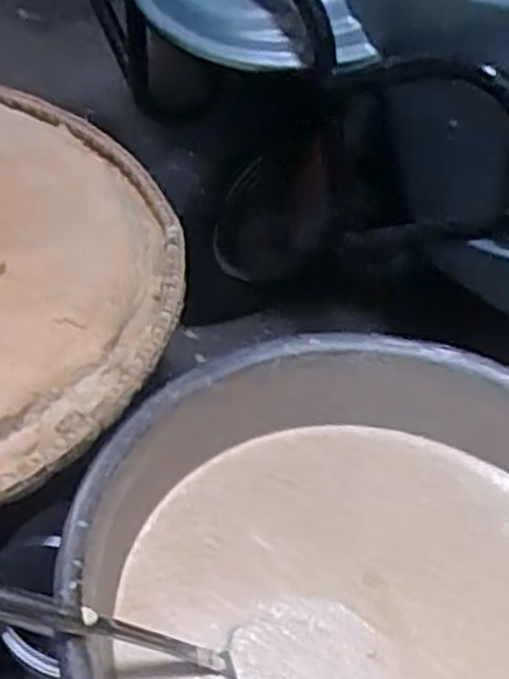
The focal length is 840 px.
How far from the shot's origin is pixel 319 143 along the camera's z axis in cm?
120.2

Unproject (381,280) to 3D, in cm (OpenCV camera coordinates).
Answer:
(19.9, -9.1, 135.8)

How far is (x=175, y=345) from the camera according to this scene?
1537mm

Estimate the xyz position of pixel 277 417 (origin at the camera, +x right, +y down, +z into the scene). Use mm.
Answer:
(27, 90, 964)

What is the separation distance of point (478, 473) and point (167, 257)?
0.437m

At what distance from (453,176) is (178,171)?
1.704 ft

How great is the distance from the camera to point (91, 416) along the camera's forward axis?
2.688ft

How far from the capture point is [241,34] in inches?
43.07

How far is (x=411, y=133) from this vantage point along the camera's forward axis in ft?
3.567

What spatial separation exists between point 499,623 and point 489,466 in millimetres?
186

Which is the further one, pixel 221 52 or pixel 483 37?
pixel 221 52

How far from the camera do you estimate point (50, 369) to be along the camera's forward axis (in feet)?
2.669

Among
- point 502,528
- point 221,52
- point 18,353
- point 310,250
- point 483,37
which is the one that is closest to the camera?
point 18,353

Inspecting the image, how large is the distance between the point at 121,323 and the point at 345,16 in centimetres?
50.5

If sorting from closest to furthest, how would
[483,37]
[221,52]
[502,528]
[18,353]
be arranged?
[18,353] < [502,528] < [483,37] < [221,52]

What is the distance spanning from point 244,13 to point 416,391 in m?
0.530

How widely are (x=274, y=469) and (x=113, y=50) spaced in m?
1.134

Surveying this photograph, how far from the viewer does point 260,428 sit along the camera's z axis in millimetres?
956

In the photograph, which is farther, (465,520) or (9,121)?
(9,121)

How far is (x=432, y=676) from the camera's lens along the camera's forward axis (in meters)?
0.774

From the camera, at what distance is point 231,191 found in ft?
4.575

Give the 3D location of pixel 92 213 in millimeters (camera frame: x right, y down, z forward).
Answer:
(-201, -155, 1058)

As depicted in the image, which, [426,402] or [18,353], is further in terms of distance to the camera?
[426,402]
